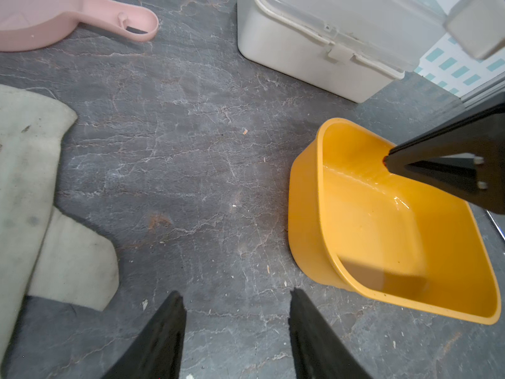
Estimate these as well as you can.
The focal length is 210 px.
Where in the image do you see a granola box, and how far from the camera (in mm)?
The camera can't see the granola box from here.
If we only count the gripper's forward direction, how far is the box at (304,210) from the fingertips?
101 mm
